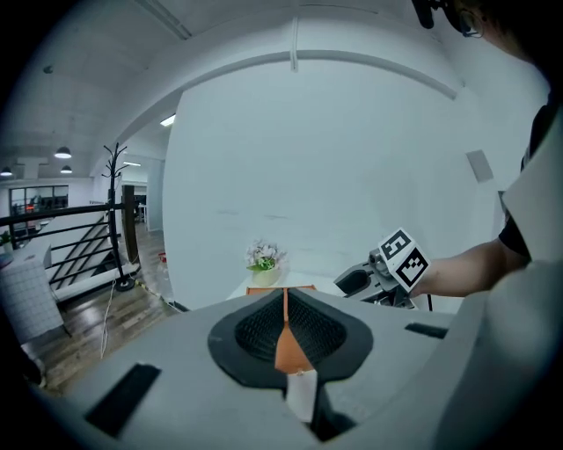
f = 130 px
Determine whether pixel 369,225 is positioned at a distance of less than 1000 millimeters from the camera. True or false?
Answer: True.
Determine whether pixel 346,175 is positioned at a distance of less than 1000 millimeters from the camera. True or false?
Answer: True.
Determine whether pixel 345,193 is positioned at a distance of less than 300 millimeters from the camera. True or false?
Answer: False.
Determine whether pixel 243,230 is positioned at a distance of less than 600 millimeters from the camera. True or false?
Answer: False.
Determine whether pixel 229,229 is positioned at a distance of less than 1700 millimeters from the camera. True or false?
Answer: True.
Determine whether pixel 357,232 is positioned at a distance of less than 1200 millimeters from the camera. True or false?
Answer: True.
